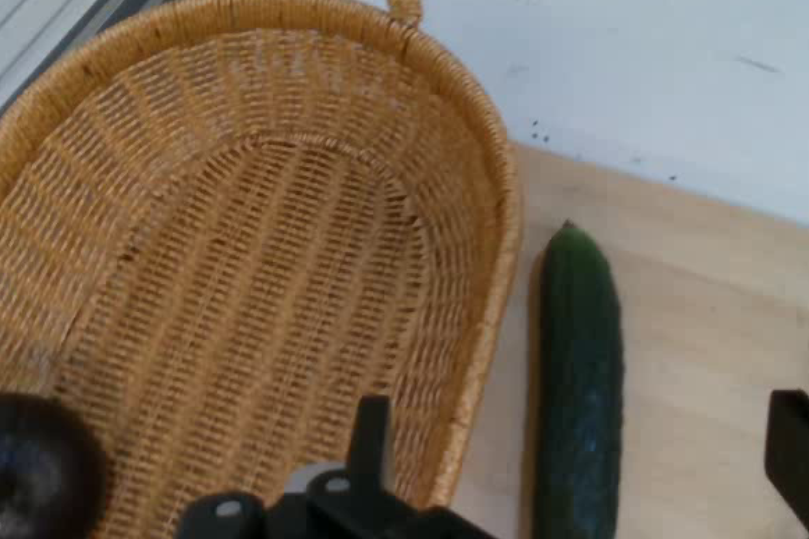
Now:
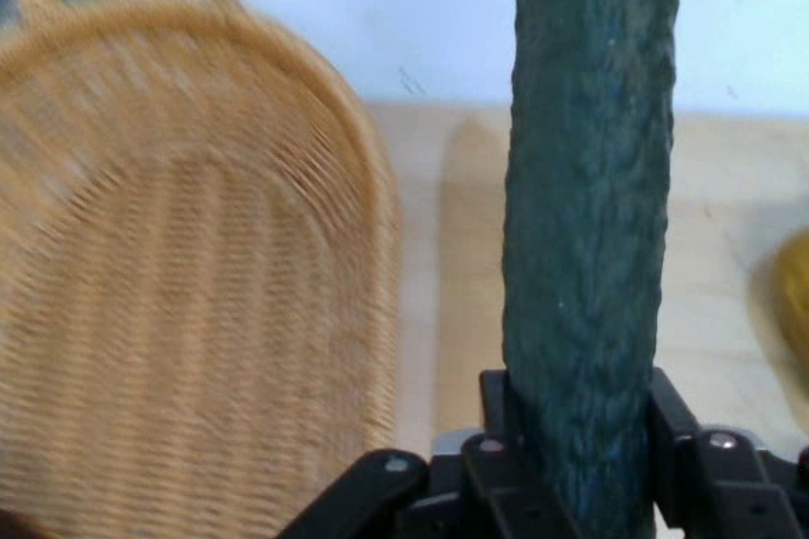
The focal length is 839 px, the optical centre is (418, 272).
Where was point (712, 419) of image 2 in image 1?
[757, 511]
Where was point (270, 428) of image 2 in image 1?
[337, 407]
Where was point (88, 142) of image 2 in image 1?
[236, 108]
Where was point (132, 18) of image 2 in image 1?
[317, 9]
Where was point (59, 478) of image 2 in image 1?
[127, 401]
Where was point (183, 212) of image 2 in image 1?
[303, 193]
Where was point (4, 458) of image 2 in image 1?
[80, 370]
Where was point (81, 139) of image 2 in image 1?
[231, 104]
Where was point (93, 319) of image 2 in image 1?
[196, 266]
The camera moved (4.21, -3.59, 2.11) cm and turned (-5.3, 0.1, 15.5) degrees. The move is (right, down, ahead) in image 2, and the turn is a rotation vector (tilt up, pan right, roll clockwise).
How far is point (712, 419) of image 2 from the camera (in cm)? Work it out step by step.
In image 1: (757, 511)
Lens distortion: small
Corrected for the turn = (757, 511) rotated by (5.3, -0.1, -15.5) degrees = (790, 333)
Disparity in y = 333 - 419 = -86 px
Pixels from centre = 333 - 272 = 61 px
Depth = (focal length · move down - pixels from centre · move ahead) / disparity = (839 · (-3.59) - 61 · 2.11) / (-86) = (-3012.01 - 128.71) / (-86) = -3140.72 / (-86) = 36.5 cm
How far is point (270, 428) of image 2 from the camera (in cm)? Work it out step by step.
In image 1: (337, 407)
Lens distortion: small
Corrected for the turn = (337, 407) rotated by (5.3, -0.1, -15.5) degrees = (365, 346)
Disparity in x = 365 - 270 = 95 px
Pixels from centre = 365 - 418 = -53 px
Depth = (focal length · move right - pixels from centre · move ahead) / disparity = (839 · 4.21 - (-53) · 2.11) / 95 = (3532.19 - (-111.83)) / 95 = 3644.02 / 95 = 38.4 cm
